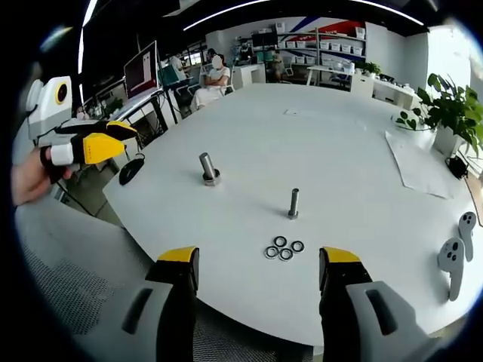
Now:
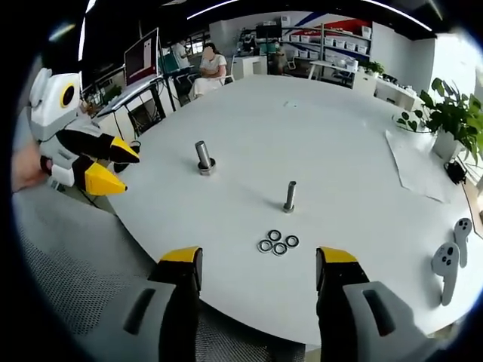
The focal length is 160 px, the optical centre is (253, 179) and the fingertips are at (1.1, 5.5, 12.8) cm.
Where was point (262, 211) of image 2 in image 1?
[267, 219]
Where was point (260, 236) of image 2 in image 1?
[266, 243]
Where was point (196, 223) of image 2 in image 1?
[202, 232]
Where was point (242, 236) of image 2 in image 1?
[247, 243]
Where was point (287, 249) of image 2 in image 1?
[293, 255]
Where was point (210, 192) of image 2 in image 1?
[215, 202]
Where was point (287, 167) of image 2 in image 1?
[289, 175]
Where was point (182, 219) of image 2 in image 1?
[188, 228]
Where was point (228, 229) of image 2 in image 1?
[234, 237]
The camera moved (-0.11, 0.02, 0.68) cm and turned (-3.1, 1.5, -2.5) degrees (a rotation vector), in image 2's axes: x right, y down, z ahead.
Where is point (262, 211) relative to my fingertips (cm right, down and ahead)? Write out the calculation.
Match in image 1: (267, 219)
Lens distortion: small
With the camera's turn undone = (267, 219) rotated by (3.1, -1.5, 2.5) degrees = (261, 210)
Parallax in x = 261 - 262 = -1 px, too small to triangulate
Estimated depth ~ 24.1 cm
Right of the camera = (x - centre x) * depth / focal length = (262 - 253) * 24.1 / 160 = 1.4 cm
Down from the camera = (y - centre y) * depth / focal length = (211 - 179) * 24.1 / 160 = 4.8 cm
From the fingertips = (right, down, depth) - fingertips = (1.4, 4.8, 24.1) - (1.1, 5.5, 12.8) = (0.3, -0.7, 11.3) cm
Between the fingers? no
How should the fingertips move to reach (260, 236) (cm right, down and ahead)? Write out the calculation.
Match in image 1: (266, 243)
Lens distortion: small
With the camera's turn undone = (266, 243) rotated by (3.1, -1.5, 2.5) degrees = (259, 233)
Parallax in y = 233 - 236 = -3 px, too small to triangulate
Estimated depth ~ 21.3 cm
Right of the camera ~ 1.1 cm
Down from the camera ~ 8.0 cm
From the fingertips = (right, down, depth) - fingertips = (1.1, 8.0, 21.3) - (1.1, 5.5, 12.8) = (0.0, 2.5, 8.5) cm
Between the fingers? no
